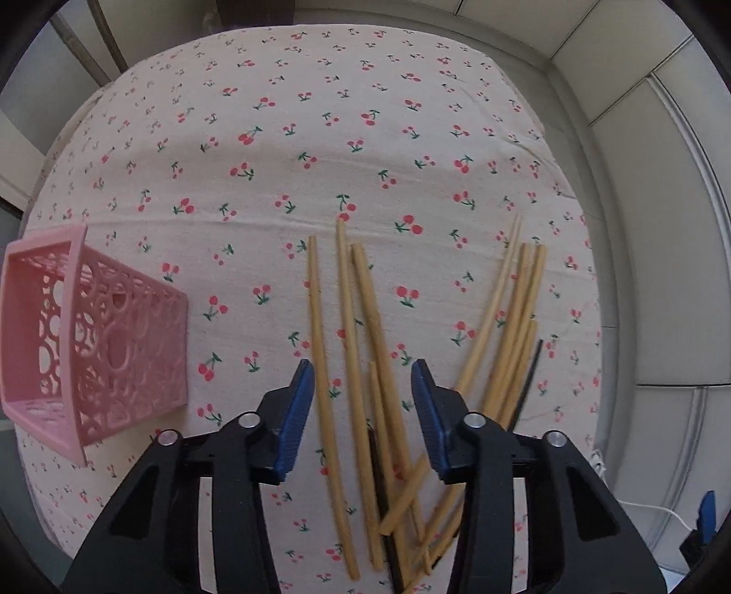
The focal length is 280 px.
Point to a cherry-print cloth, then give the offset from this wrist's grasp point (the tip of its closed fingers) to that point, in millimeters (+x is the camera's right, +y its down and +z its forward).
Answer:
(366, 151), offset (1, -132, 38)

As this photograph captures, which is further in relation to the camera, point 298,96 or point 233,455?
point 298,96

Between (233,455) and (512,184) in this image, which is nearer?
(233,455)

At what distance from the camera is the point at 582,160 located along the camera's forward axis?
1.938 feet

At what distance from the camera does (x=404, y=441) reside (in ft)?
0.489

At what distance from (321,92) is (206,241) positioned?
0.460 ft

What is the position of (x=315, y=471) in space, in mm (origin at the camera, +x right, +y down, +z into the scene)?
(-29, 102, 141)

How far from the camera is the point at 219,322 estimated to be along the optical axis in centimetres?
14.8

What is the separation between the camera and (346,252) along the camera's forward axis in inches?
6.45

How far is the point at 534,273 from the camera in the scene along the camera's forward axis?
0.588 feet

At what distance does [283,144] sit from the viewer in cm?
16.2

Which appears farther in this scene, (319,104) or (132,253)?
(319,104)

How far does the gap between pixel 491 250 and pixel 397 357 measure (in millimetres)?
98

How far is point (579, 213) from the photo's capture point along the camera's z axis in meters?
0.208

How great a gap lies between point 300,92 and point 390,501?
293 millimetres

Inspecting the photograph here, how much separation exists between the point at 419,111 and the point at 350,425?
226 mm

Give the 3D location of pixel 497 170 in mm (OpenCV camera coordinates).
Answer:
(102, -98, 185)

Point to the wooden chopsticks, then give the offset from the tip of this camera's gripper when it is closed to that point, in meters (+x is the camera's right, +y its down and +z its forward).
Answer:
[347,329], offset (-0.010, -0.017, 0.025)

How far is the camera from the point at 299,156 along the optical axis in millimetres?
163

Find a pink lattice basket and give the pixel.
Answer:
(92,347)
